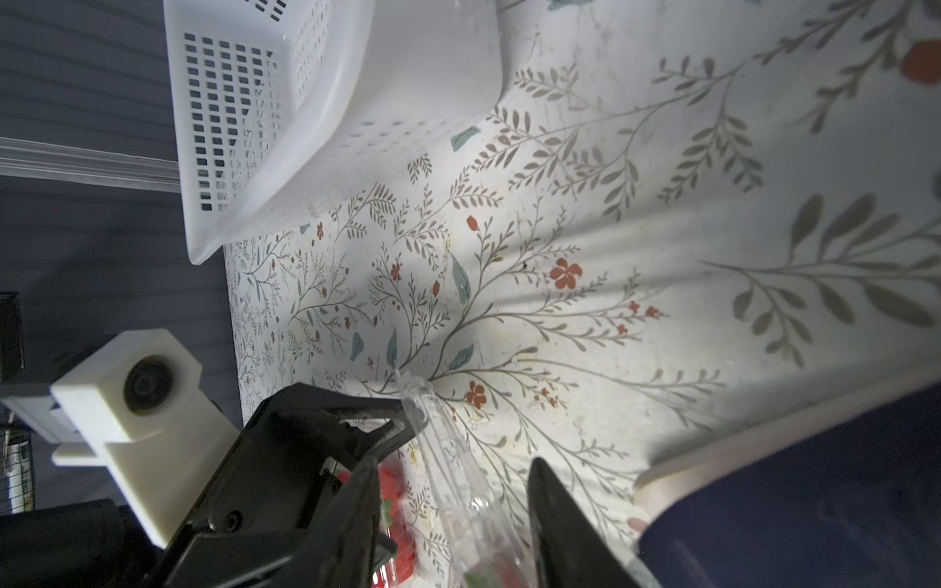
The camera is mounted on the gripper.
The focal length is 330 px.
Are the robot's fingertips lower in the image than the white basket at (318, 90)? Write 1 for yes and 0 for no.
1
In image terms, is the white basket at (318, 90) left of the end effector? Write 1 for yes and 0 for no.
1
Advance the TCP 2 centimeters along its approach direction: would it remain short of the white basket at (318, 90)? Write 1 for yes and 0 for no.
1
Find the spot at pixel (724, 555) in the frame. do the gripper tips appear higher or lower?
higher
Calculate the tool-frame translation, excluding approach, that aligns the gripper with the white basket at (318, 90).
3.7 centimeters to the left, then 9.2 centimeters up
